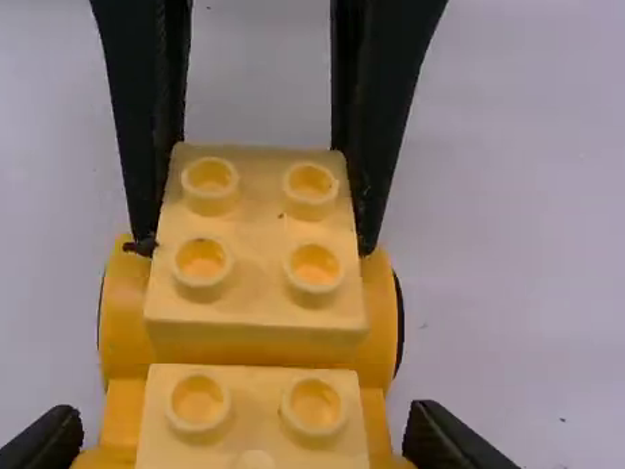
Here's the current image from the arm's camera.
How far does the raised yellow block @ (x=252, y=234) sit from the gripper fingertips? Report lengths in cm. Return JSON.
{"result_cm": 3.7}
